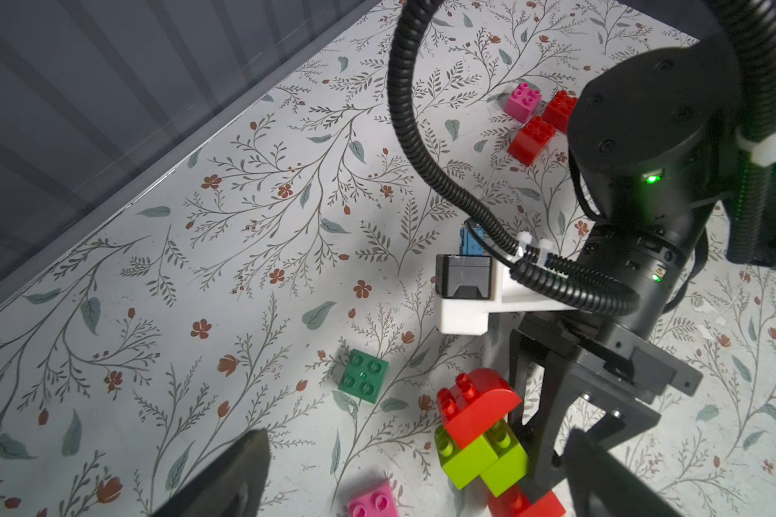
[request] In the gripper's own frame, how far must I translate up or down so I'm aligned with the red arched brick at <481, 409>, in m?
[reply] 0.068 meters down.
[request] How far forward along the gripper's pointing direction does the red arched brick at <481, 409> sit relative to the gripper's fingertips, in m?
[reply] Roughly 0.069 meters.
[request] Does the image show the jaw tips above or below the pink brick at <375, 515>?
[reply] Above.
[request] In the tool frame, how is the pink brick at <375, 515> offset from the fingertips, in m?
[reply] 0.026 meters left, 0.151 meters down and 0.055 meters forward.
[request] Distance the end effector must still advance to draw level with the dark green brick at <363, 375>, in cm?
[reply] Roughly 11.9 centimeters.
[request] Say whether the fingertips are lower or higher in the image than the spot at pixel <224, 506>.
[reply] Higher.
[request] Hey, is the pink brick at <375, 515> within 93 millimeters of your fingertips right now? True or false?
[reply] False.
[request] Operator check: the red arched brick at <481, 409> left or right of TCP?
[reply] Right.
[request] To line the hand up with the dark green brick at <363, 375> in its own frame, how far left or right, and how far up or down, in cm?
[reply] 3.8 centimeters left and 9.2 centimeters down.
